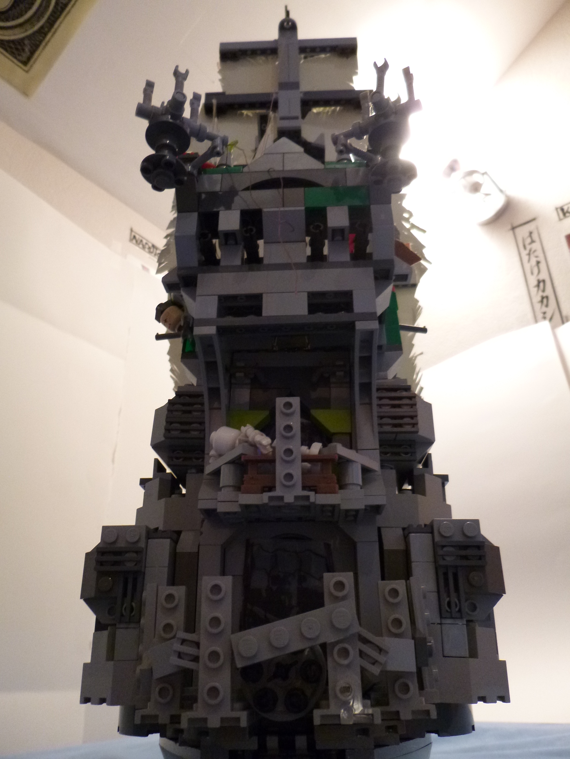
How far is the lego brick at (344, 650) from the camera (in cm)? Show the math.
Opposite edges: (339, 572), (346, 721)
True span: about 3.9 cm
Span in the image = sqrt((346 - 339)^2 + (721 - 572)^2) = 149 px
Focal length: about 550 px
Distance = focal length * true span / span in the image = 550 * 3.9 / 149 = 14.4 cm
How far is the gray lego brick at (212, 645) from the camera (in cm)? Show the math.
Opposite edges: (215, 576), (214, 714)
True span: about 3.7 cm
Span in the image = sqrt((215 - 214)^2 + (714 - 576)^2) = 138 px
Distance = focal length * true span / span in the image = 550 * 3.7 / 138 = 14.7 cm
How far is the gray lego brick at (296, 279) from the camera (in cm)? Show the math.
Opposite edges: (197, 284), (373, 277)
True span: about 6.5 cm
Span in the image = sqrt((373 - 197)^2 + (284 - 277)^2) = 176 px
Distance = focal length * true span / span in the image = 550 * 6.5 / 176 = 20.3 cm
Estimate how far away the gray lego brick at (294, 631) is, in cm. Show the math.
Opposite edges: (233, 652), (356, 616)
True span: about 3.3 cm
Span in the image = sqrt((356 - 233)^2 + (652 - 616)^2) = 128 px
Distance = focal length * true span / span in the image = 550 * 3.3 / 128 = 14.2 cm
